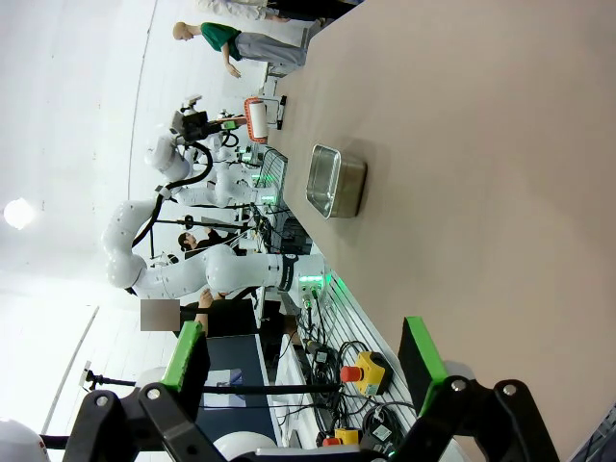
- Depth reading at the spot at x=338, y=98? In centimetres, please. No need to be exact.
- 79cm.
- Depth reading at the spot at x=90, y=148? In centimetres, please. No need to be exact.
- 327cm.
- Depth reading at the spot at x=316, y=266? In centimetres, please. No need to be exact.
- 117cm.
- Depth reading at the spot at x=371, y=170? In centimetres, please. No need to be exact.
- 60cm.
